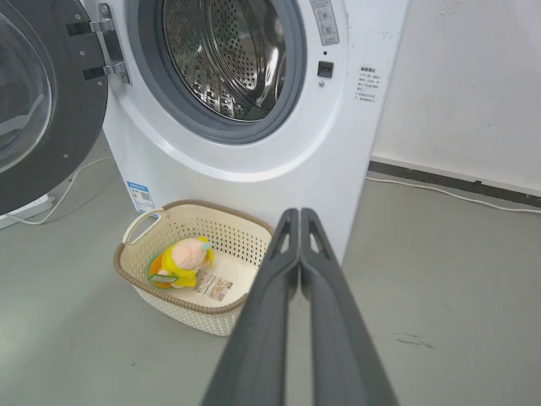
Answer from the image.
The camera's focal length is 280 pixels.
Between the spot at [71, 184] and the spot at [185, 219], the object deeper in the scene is the spot at [71, 184].
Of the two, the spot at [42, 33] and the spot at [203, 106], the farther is the spot at [203, 106].
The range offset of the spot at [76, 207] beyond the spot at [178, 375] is 38.5 centimetres.
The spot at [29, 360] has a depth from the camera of 55.9 centimetres.
